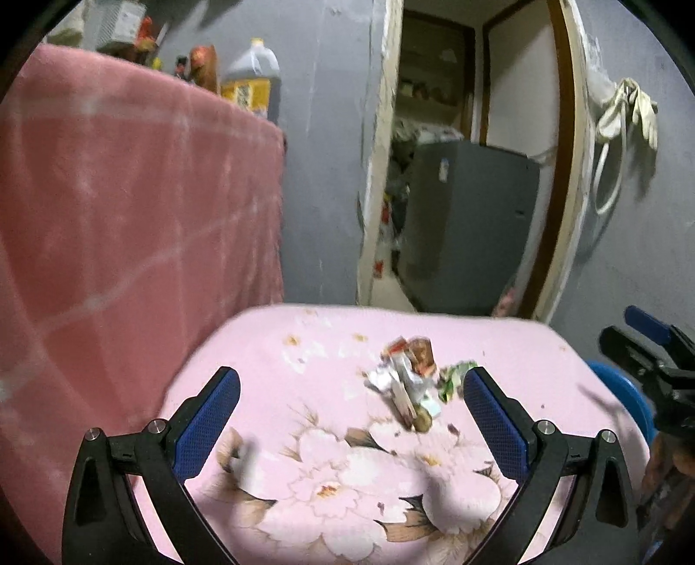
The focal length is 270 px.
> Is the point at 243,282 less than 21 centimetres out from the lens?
no
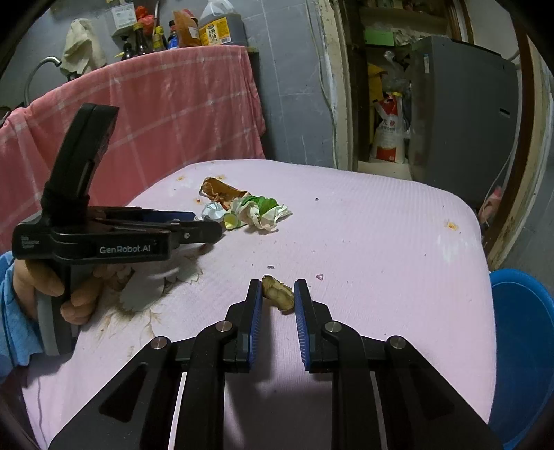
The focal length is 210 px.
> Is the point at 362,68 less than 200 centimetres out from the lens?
yes
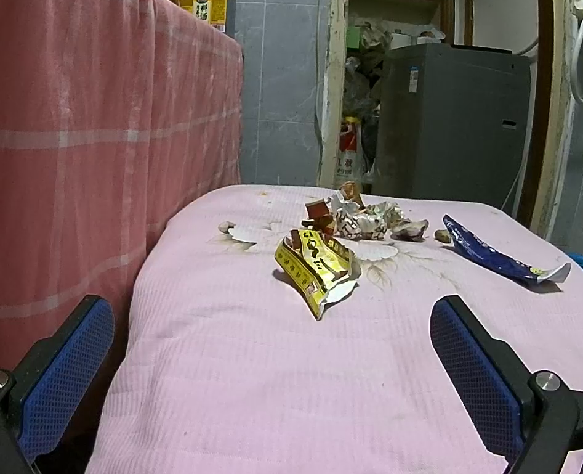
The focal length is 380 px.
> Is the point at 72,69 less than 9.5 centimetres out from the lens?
no
